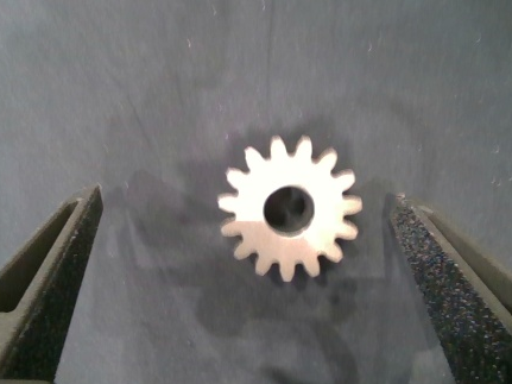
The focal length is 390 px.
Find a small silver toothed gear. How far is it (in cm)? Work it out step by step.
Pixel: (292, 245)
Opposite edges: (222, 209), (360, 209)
Span in pixels = 360 − 222 = 138 px
Real span ≈ 4.1 cm
Distance from the camera = focal length × real span ÷ span in pixels = 390 × 4.1 ÷ 138 = 11.6 cm
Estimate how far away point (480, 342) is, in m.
0.081
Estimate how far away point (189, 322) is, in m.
0.149
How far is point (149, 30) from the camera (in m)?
0.137
